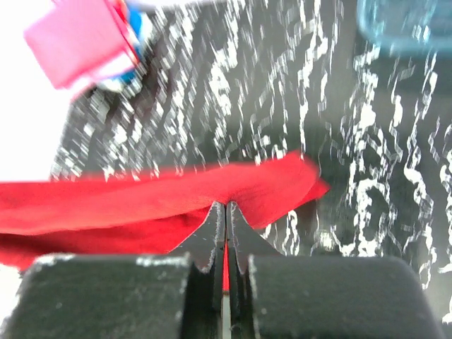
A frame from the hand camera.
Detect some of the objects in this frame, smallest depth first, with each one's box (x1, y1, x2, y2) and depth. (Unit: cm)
clear blue plastic container: [357, 0, 452, 56]; 56.2 cm
pink folded cloth: [25, 0, 138, 95]; 67.5 cm

